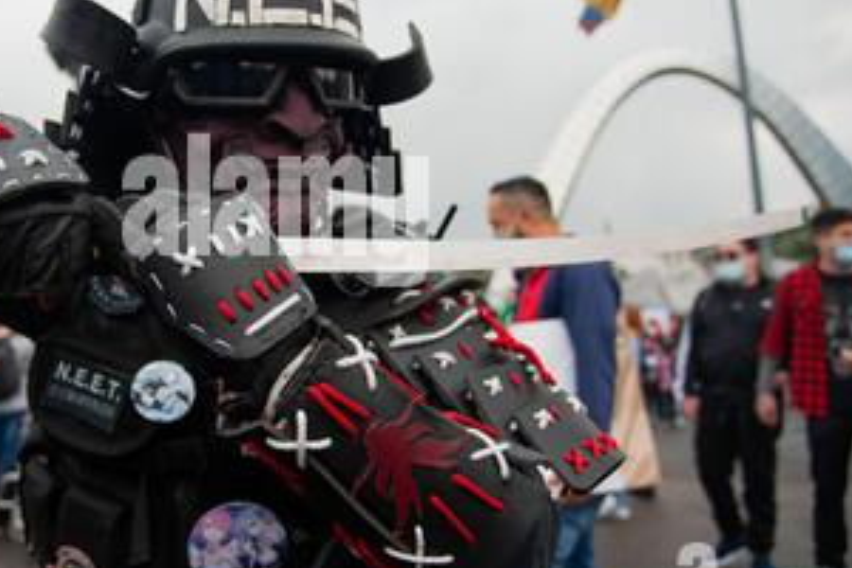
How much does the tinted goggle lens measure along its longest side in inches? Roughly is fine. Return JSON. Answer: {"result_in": 7}
